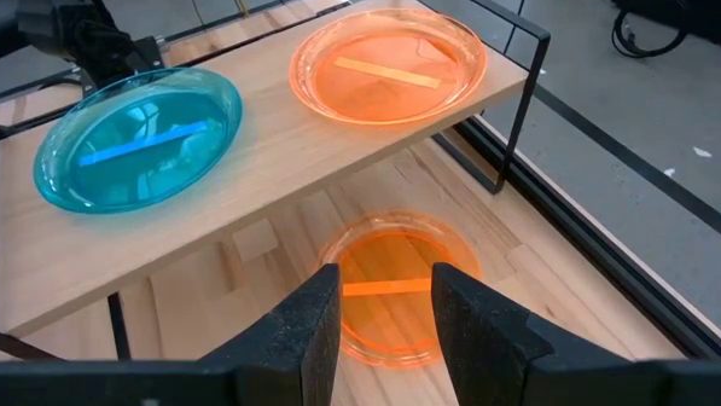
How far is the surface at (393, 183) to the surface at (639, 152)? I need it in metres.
The straight-line distance between the surface at (393, 183) and the surface at (639, 152) is 1.425 m.
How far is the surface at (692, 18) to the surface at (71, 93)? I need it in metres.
The straight-line distance between the surface at (692, 18) and the surface at (71, 93) is 2.390 m.
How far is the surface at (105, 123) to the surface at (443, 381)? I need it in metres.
The straight-line distance between the surface at (105, 123) and the surface at (443, 381) is 0.351 m.
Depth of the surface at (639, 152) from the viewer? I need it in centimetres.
The estimated depth of the surface at (639, 152) from the camera is 145.8 cm.
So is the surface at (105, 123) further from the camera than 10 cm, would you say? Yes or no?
yes
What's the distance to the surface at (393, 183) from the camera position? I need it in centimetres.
The estimated depth of the surface at (393, 183) from the camera is 44.8 cm.
